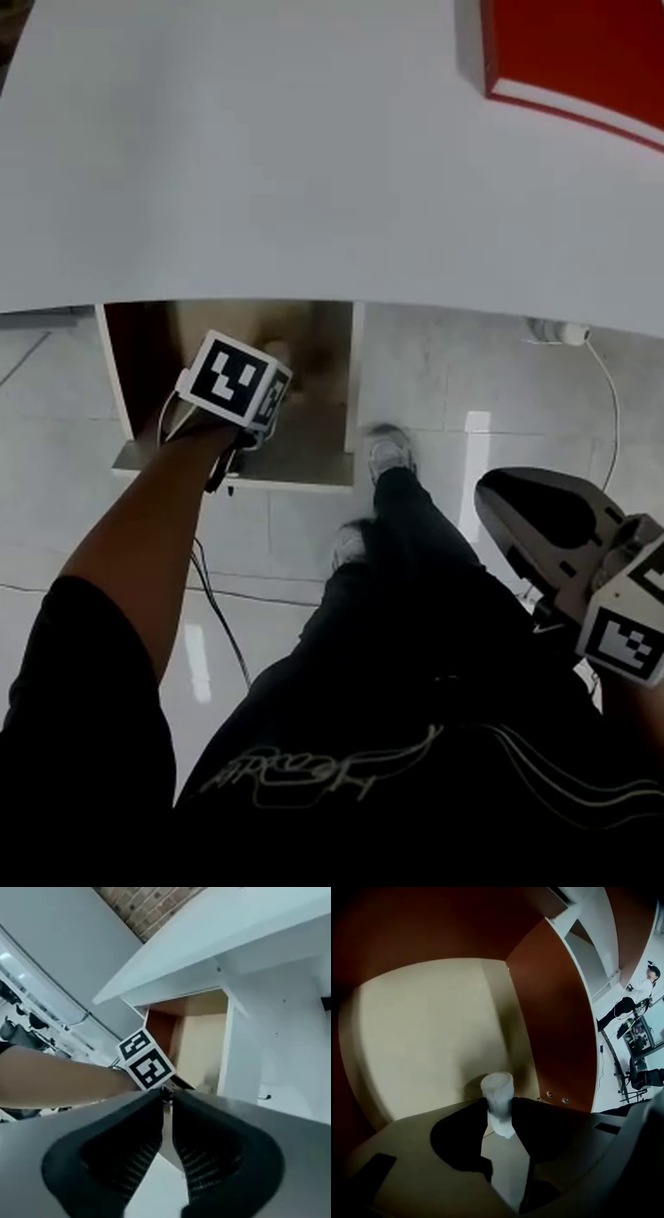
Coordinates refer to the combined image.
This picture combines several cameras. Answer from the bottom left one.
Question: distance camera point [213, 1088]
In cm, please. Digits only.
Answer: 44.6

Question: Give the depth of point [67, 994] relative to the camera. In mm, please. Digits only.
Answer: 790

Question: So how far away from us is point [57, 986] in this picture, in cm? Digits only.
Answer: 75.8

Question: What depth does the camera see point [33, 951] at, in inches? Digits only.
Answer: 26.1

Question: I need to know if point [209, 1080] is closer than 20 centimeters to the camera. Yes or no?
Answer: no

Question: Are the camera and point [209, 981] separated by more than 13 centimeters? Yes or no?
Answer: yes

